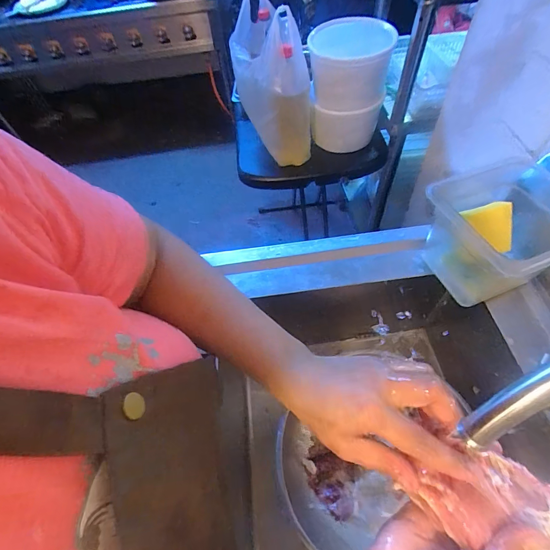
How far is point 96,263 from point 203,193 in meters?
1.694

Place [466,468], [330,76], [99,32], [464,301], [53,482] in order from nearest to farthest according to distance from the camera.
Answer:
[53,482], [466,468], [464,301], [330,76], [99,32]

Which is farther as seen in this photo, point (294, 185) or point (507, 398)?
point (294, 185)

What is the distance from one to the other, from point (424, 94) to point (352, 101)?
7.47 inches

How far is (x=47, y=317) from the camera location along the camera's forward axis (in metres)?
0.175

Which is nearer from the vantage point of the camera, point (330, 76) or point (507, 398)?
point (507, 398)

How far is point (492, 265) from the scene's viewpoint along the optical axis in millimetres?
453

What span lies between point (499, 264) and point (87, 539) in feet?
1.652

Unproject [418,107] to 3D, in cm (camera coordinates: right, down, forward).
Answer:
(38.8, -45.3, 86.0)

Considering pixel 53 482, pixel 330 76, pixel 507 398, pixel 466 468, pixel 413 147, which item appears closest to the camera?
pixel 53 482

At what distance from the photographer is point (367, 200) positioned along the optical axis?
1556 millimetres

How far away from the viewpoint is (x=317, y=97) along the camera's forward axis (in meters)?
0.858

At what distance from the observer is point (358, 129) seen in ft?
2.943

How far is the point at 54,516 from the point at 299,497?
1.570 ft

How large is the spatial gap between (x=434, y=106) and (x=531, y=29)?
411 mm

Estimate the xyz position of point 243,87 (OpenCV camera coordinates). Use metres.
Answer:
(-0.090, -0.538, 0.914)

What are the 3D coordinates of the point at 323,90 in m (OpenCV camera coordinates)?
(0.127, -0.486, 0.835)

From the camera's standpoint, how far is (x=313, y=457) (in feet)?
1.891

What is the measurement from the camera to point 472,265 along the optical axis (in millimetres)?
470

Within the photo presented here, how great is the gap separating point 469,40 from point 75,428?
2.742ft

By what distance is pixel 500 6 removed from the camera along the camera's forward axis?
1.662 ft

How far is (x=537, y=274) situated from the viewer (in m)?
0.474

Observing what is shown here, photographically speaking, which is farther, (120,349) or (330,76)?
(330,76)
